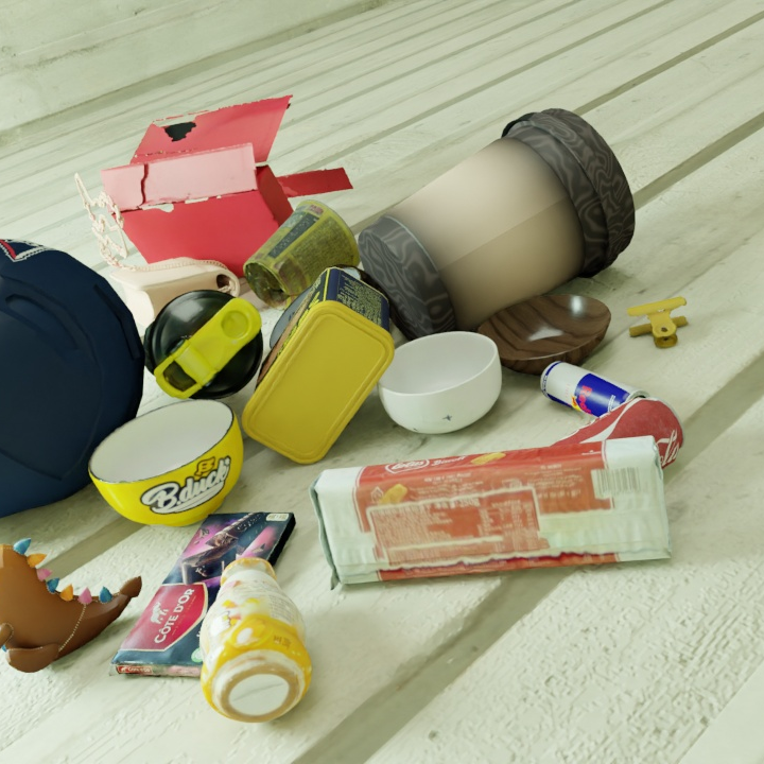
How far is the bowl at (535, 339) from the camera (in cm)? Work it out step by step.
Edges: (496, 346), (610, 314)
Actual span ≈ 10.5 cm
Span in pixels = √((610 - 496)² + (346 - 314)²) = 118 px
Focal length ≈ 970 px
Distance = focal length · actual span / span in pixels = 970 · 10.5 / 118 = 86.3 cm
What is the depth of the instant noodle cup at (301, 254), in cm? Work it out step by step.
Edges: (246, 281), (348, 226)
Actual span ≈ 13.3 cm
Span in pixels = √((348 - 246)² + (281 - 226)²) = 116 px
Distance = focal length · actual span / span in pixels = 970 · 13.3 / 116 = 111.2 cm
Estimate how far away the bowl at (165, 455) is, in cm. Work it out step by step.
Edges: (88, 461), (243, 461)
Actual span ≈ 12.3 cm
Span in pixels = 243 - 88 = 155 px
Distance = focal length · actual span / span in pixels = 970 · 12.3 / 155 = 77.0 cm
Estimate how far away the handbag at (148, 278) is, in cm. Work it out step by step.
Edges: (77, 188), (240, 290)
Actual span ≈ 21.9 cm
Span in pixels = √((240 - 77)² + (290 - 188)²) = 192 px
Distance = focal length · actual span / span in pixels = 970 · 21.9 / 192 = 110.6 cm
